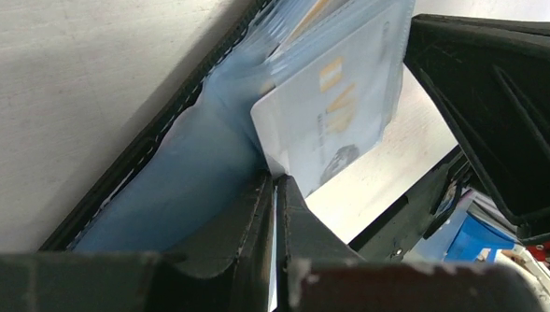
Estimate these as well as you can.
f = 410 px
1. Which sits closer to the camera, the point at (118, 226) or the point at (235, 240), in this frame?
The point at (235, 240) is in front.
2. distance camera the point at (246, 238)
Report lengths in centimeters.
The depth is 8.8 centimeters.
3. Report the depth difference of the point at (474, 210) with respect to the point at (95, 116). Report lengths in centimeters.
by 77.2 centimeters
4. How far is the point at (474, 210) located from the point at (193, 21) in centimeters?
I'd say 90.2 centimeters.
